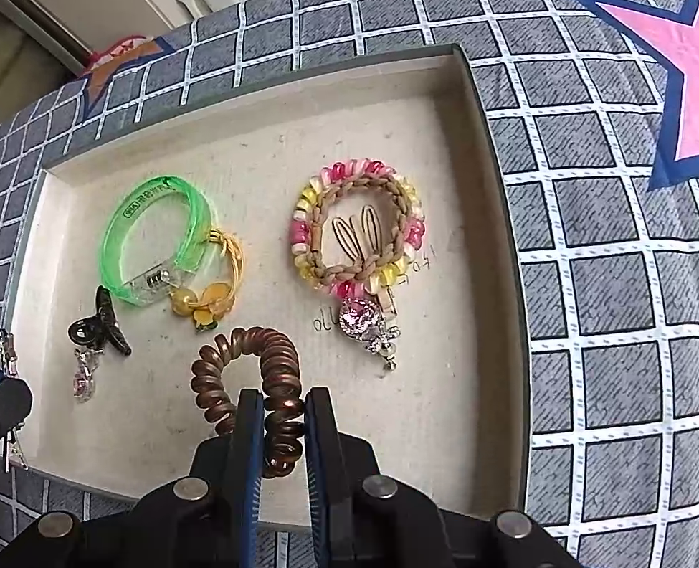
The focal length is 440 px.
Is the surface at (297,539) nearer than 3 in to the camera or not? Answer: Nope.
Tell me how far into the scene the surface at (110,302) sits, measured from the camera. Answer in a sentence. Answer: The distance from the camera to the surface at (110,302) is 9.0 in.
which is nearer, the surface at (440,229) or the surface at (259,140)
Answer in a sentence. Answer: Comparing the surface at (440,229) with the surface at (259,140), the nearer to the camera is the surface at (440,229).
